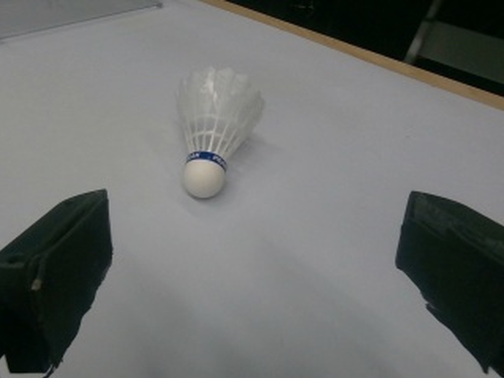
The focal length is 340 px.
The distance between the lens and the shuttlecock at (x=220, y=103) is 21.9 centimeters.
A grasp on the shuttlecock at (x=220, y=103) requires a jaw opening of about 4.6 centimeters.
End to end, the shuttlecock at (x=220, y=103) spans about 6.8 centimeters.
